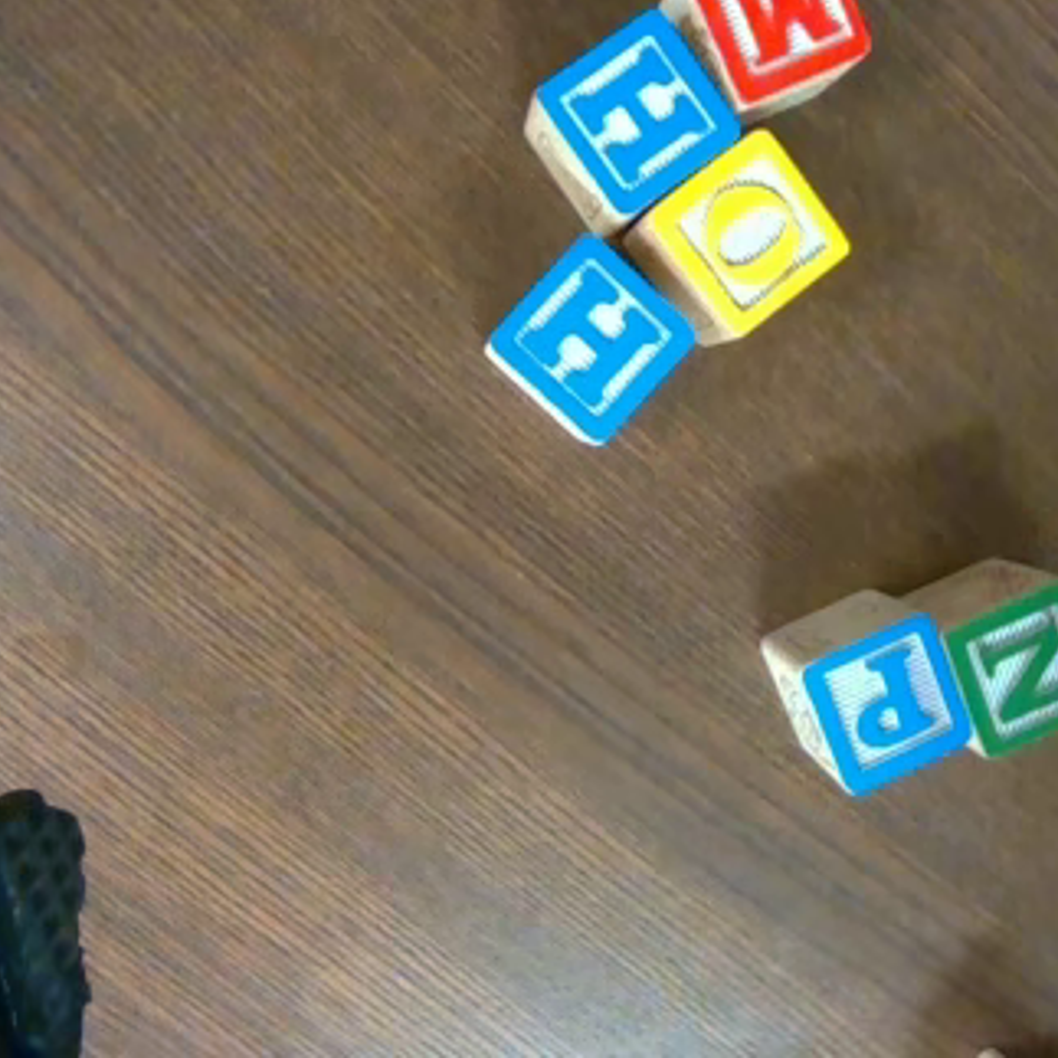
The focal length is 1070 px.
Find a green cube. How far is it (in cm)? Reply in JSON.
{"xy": [1007, 614], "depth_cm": 21.9}
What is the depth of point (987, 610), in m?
0.222
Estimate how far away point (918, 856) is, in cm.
25.2
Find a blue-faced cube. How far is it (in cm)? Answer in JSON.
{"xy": [591, 342], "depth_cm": 20.5}
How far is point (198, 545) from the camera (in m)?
0.226
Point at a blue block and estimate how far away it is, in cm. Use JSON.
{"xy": [882, 692], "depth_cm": 21.7}
